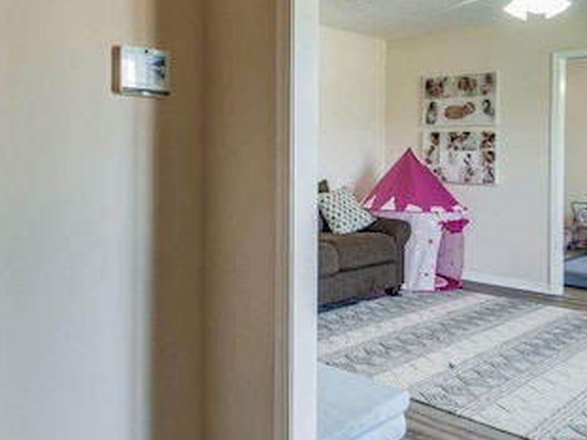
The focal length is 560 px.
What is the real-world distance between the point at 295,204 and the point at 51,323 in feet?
2.76

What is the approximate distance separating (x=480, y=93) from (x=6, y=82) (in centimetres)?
500

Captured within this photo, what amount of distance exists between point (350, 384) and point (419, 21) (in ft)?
13.2

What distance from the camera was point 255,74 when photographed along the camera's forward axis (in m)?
1.86

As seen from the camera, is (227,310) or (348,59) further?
(348,59)

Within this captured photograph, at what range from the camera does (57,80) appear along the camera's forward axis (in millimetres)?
1634

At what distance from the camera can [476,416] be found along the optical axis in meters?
2.82

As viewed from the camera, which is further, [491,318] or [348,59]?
[348,59]

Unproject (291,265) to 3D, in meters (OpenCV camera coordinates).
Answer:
(-0.01, 0.14, 1.83)

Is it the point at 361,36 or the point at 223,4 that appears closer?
the point at 223,4

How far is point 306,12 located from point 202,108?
1.74 ft

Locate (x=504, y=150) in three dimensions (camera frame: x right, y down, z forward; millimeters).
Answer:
(1998, -691, 5586)

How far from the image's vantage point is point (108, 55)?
176cm

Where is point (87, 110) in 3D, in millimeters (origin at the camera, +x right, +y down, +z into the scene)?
(-663, -352, 1718)

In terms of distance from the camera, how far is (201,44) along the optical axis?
202 centimetres

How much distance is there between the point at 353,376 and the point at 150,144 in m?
1.49

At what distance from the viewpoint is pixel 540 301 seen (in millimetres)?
5129

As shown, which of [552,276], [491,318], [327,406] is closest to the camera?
[327,406]

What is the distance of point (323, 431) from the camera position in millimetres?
2191

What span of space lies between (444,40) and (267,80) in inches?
180

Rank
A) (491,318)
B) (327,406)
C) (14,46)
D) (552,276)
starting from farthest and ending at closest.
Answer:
(552,276), (491,318), (327,406), (14,46)

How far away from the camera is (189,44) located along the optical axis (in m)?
1.99

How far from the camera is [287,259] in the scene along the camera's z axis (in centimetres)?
182
